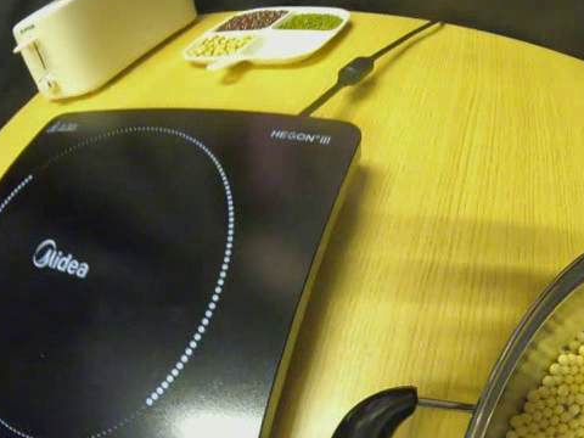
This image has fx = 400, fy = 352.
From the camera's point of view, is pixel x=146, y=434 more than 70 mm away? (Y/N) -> Y
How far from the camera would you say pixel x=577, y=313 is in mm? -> 133 mm
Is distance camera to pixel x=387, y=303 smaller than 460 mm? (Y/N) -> Y
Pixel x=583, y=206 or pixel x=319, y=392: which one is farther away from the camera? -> Pixel x=583, y=206
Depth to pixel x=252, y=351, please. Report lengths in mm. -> 151 mm
